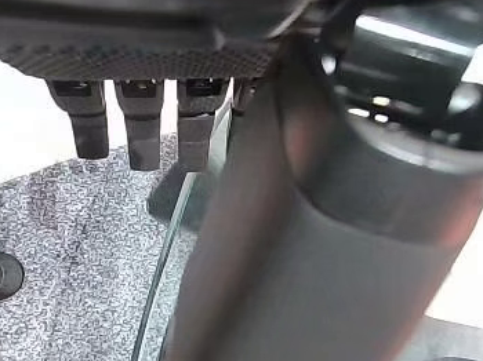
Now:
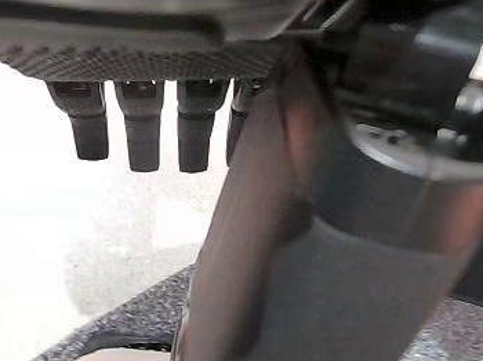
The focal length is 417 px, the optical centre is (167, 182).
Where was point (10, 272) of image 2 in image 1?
out of view
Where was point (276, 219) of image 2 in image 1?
on the gripper
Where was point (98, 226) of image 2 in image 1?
out of view
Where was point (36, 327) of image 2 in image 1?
out of view
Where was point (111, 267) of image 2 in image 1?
out of view
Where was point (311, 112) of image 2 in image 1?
on the gripper
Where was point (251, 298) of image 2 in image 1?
on the gripper
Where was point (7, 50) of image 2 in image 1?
on the gripper
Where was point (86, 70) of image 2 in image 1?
on the gripper
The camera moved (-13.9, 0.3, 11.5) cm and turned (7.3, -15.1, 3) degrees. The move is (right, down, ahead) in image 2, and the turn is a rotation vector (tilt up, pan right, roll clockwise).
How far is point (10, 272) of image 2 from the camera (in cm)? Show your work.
Match in image 1: out of view, so can't triangulate
Estimated depth ≈ 46.3 cm
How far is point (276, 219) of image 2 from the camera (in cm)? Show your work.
Match in image 1: it moves with the camera, so can't triangulate
Estimated depth ≈ 5.8 cm
